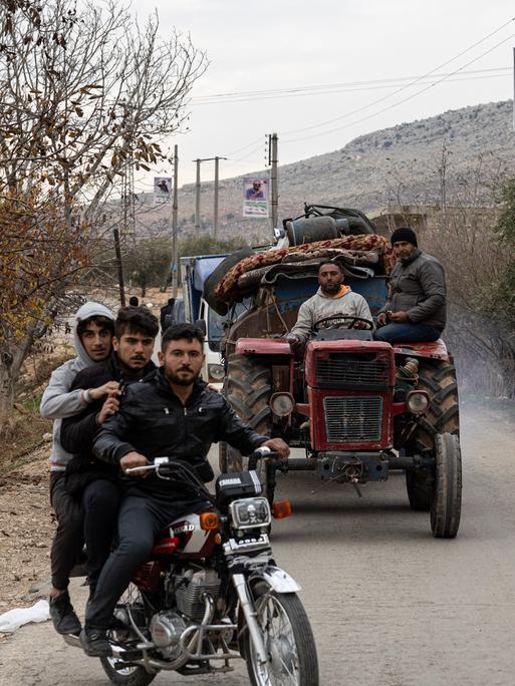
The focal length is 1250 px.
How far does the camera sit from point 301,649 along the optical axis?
507 centimetres

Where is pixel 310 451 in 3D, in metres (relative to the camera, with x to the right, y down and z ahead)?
(0.47, 0.97, 11.11)

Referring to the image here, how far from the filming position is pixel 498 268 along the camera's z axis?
78.7ft

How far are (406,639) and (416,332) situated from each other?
16.3 feet

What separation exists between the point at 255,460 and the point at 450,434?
205 inches

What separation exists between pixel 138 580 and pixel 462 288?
19.7 metres

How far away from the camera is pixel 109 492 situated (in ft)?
19.5

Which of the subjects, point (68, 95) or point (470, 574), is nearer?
point (470, 574)

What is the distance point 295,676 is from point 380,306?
325 inches

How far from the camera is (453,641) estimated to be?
23.0 feet

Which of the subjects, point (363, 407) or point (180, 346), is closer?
point (180, 346)

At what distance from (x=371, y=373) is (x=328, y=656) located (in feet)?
13.7

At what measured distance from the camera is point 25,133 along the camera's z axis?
1240 cm

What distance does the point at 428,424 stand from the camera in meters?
11.1

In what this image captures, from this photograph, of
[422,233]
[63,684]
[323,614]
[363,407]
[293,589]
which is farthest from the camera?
[422,233]

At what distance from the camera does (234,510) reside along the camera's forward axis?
216 inches

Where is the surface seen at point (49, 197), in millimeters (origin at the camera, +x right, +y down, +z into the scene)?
(-2731, -1920, 16422)

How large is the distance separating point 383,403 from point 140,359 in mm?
4638

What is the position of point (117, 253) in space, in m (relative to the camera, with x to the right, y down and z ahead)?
(-2.40, -1.55, 21.50)

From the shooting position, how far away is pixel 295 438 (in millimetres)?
11445

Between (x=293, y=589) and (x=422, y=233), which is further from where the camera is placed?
(x=422, y=233)

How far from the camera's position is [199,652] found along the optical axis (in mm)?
5508

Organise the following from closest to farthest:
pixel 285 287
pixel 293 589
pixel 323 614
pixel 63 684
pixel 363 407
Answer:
pixel 293 589
pixel 63 684
pixel 323 614
pixel 363 407
pixel 285 287
